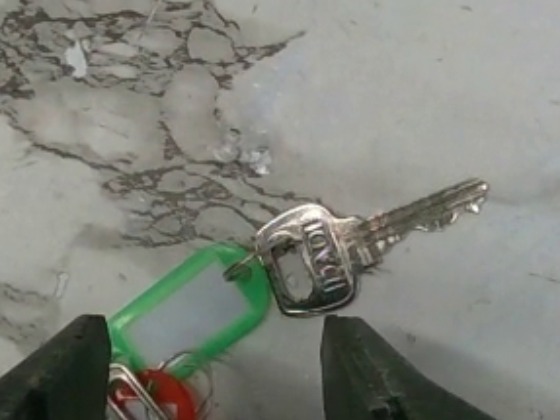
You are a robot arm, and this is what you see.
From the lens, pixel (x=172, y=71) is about 18.9 cm away.
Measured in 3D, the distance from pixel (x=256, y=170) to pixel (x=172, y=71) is 3.3 cm.
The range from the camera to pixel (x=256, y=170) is 18.2 cm.
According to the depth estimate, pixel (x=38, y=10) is 19.9 cm from the camera.
